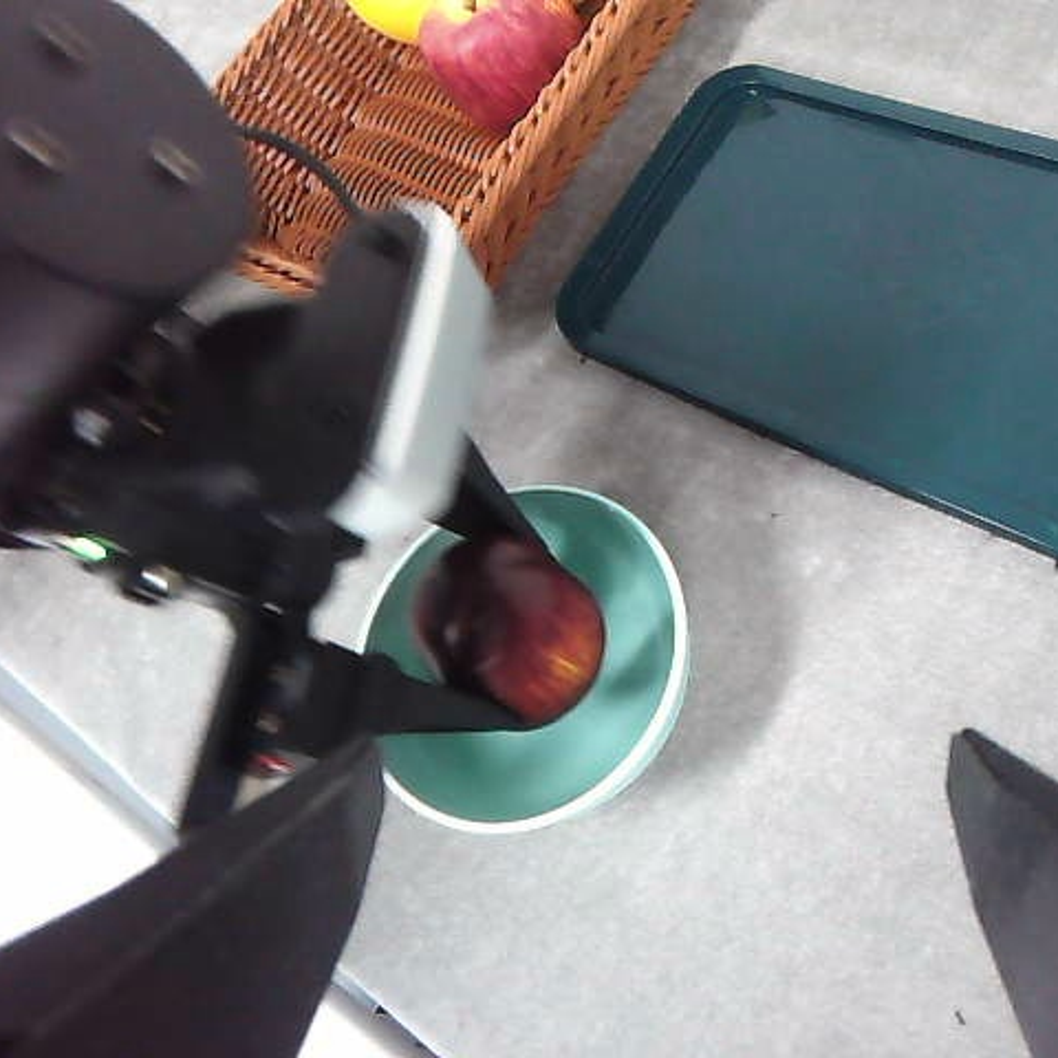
Q1. How much distance separates the camera from the red apple at (508,627)? Reply in plain English.
A1. The red apple at (508,627) sits about 28.6 cm away.

Q2. Determine the physical width of the red apple at (508,627). Reply in plain English.
A2. My estimate is 5.9 cm.

